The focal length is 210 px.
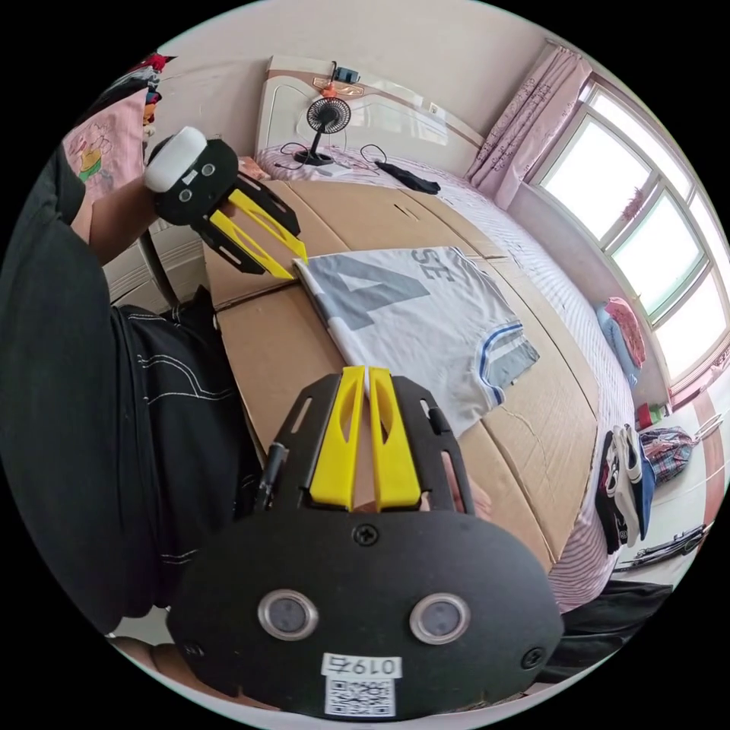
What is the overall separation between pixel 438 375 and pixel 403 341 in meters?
0.11

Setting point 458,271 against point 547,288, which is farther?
point 547,288

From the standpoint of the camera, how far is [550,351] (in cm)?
72.2

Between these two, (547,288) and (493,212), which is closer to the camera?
(547,288)

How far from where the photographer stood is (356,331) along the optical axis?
1.457 ft

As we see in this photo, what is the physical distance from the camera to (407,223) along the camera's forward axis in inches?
32.22

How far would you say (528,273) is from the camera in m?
1.26

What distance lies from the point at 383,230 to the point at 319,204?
0.29 meters

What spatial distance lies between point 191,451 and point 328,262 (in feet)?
1.65

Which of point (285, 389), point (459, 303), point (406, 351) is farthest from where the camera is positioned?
point (459, 303)

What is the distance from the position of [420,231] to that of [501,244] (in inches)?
42.79

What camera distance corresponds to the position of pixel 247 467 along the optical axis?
1.009 feet

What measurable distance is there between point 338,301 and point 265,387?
0.25 meters

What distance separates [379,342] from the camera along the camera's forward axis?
1.470 ft

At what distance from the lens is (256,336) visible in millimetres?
404

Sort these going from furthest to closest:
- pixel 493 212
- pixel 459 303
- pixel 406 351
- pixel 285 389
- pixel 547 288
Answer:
pixel 493 212 > pixel 547 288 > pixel 459 303 > pixel 406 351 > pixel 285 389

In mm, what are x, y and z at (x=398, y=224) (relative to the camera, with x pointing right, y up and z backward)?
(148, 625, -784)

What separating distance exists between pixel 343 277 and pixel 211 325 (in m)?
0.34

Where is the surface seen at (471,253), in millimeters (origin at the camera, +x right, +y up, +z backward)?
(530, 577, -882)

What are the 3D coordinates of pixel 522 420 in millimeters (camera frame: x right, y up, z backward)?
(437, -136, -487)

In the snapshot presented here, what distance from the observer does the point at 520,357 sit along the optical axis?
581mm

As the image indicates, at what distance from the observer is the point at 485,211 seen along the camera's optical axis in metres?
1.79
